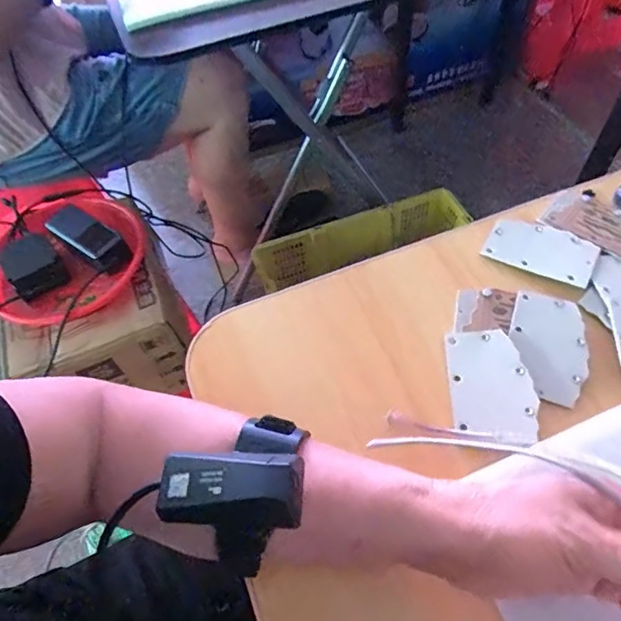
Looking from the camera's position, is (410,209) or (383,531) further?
(410,209)

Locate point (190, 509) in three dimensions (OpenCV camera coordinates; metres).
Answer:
(-0.057, 0.095, 0.234)

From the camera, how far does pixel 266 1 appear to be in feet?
2.36

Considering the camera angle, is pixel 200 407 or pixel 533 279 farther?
pixel 533 279

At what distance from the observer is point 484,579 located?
9.65 inches

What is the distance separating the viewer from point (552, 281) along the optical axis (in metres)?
0.40

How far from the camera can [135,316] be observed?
69.4 centimetres

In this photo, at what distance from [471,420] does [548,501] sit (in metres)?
0.10

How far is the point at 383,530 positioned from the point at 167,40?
2.320 ft

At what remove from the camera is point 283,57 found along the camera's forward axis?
0.88 meters

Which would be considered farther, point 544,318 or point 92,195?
point 92,195

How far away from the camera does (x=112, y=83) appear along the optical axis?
0.79 m

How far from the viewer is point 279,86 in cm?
97.9

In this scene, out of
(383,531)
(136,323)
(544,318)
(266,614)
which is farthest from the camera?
(136,323)

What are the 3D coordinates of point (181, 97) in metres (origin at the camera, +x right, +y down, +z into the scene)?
(-0.225, -0.370, 0.855)

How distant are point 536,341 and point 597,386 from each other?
0.160ft

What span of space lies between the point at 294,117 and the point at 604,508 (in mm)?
1024

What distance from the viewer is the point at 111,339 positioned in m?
0.68

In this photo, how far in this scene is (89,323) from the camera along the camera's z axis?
2.285 ft

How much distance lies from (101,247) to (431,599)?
635 millimetres

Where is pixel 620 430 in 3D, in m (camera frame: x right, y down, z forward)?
(0.200, 0.078, 0.317)

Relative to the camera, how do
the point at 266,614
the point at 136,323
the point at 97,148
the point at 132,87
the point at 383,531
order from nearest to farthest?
the point at 383,531
the point at 266,614
the point at 136,323
the point at 132,87
the point at 97,148

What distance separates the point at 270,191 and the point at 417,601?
1169 millimetres
